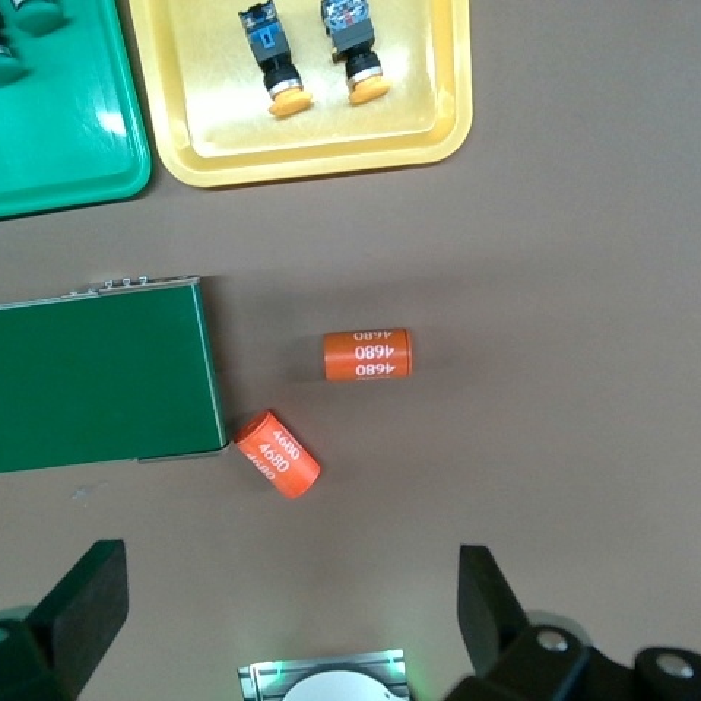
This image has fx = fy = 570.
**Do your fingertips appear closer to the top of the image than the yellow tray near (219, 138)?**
no

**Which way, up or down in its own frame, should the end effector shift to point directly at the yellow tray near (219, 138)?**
up

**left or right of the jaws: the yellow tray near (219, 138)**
left

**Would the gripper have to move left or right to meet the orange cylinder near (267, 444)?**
left

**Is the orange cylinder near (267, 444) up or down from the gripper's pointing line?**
down

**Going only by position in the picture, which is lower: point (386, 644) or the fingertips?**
point (386, 644)

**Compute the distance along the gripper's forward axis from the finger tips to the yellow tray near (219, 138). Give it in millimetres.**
359

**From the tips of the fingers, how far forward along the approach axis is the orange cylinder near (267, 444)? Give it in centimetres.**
37.2

